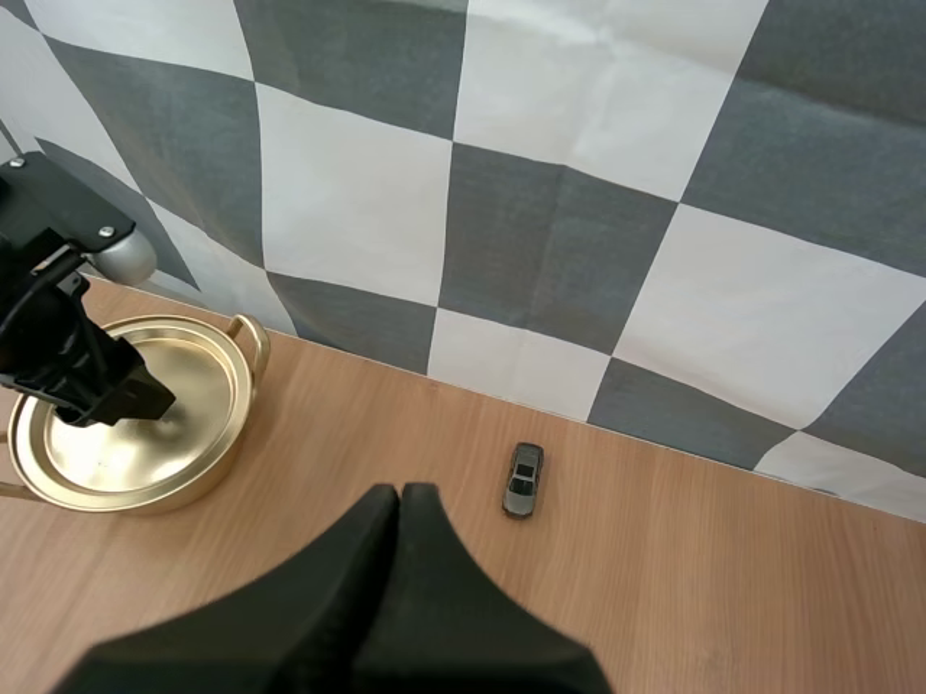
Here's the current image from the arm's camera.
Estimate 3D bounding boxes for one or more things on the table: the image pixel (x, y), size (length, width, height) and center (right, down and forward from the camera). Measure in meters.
- gray toy car: [521, 489], [0.060, 0.026, 0.023], [0.050, 0.114, 0.471] m

